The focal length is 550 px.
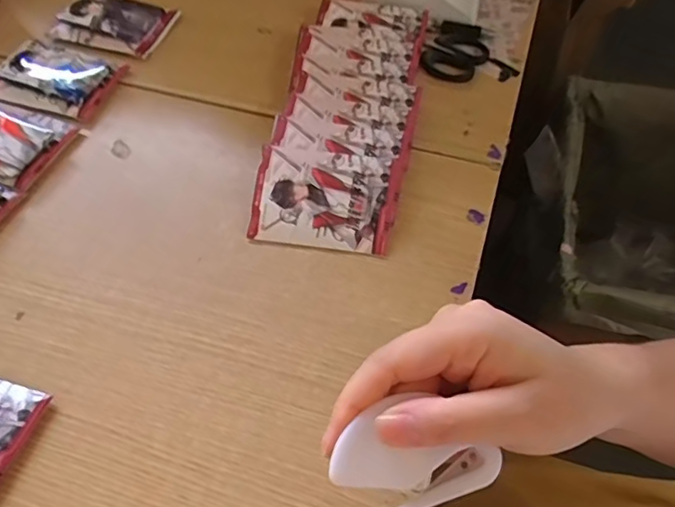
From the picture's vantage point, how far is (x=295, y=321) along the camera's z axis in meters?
0.37

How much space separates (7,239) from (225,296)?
17.4cm

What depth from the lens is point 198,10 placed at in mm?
607

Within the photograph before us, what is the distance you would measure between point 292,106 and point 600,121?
757mm

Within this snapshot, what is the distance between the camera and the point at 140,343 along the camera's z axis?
1.202 ft

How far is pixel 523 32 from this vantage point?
55.2 cm

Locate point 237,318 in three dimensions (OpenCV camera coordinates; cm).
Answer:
(-6.7, 4.5, 37.3)

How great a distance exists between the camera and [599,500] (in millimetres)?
444

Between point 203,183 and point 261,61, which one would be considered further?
point 261,61

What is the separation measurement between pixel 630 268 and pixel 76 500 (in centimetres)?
107.8

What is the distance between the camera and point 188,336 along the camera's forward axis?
36.7 cm

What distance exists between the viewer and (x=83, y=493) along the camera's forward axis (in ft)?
1.03

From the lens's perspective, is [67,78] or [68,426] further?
[67,78]

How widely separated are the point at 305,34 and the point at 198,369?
1.047ft

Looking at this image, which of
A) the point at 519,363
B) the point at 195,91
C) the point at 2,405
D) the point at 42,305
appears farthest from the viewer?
the point at 195,91

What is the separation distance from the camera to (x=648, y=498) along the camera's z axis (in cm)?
44.0

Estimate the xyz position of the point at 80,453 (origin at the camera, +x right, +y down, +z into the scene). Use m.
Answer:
(-0.152, 0.120, 0.326)

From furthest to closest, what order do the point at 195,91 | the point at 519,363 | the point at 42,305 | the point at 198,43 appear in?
the point at 198,43 → the point at 195,91 → the point at 42,305 → the point at 519,363

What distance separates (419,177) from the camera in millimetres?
441

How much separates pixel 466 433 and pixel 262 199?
256 mm

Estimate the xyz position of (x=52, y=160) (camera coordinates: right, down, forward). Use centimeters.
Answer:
(-22.9, -7.4, 45.8)

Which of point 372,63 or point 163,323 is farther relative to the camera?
point 372,63

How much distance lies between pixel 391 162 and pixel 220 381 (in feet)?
0.65
